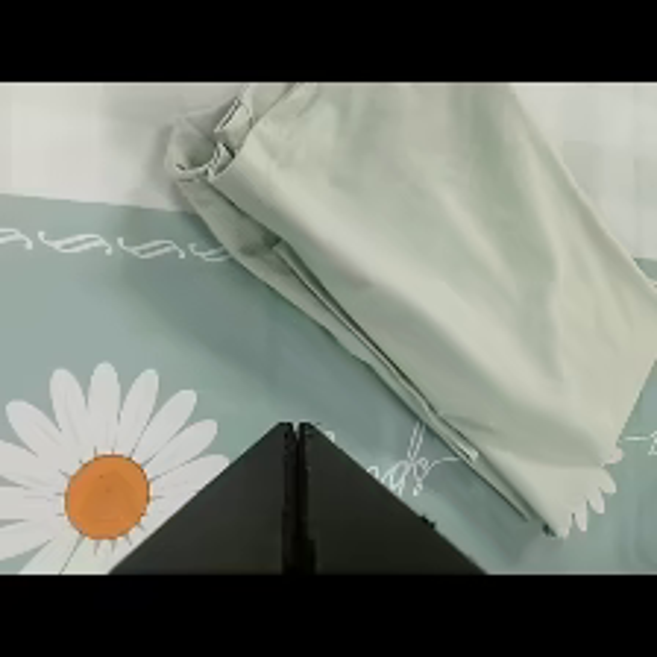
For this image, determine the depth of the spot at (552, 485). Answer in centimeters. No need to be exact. 46 centimeters.
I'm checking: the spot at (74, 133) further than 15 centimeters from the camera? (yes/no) Yes.
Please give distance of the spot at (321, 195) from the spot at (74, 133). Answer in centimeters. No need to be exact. 13 centimeters.
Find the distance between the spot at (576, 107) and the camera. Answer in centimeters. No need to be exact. 49 centimeters.
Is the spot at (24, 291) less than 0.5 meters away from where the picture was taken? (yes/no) Yes.
